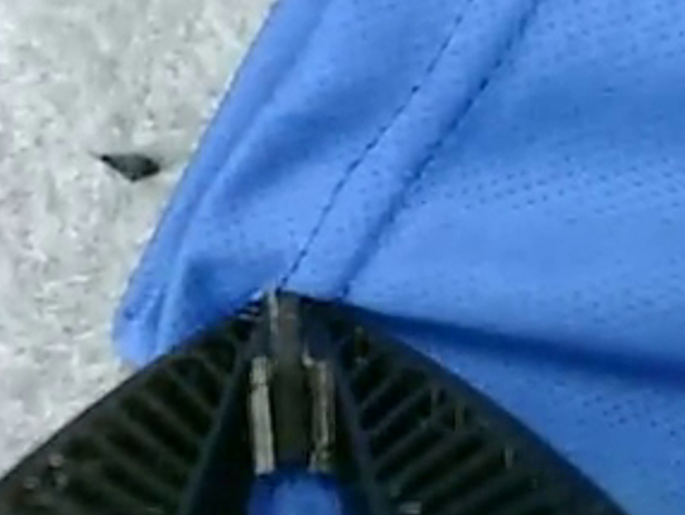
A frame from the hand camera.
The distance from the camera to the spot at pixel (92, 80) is 12.1 cm.
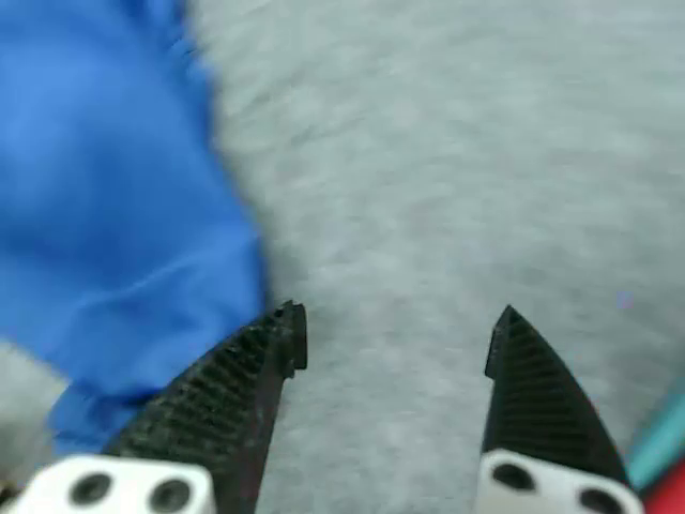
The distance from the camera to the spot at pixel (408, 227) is 25.1 cm.
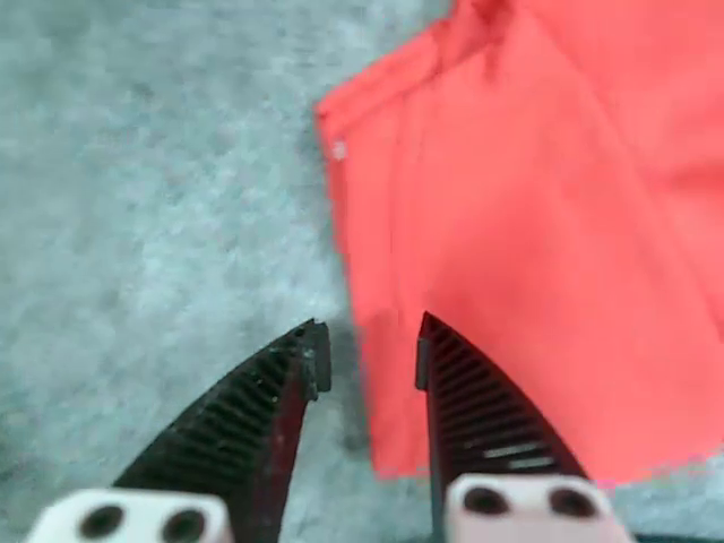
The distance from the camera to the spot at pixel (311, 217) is 13.3 cm.
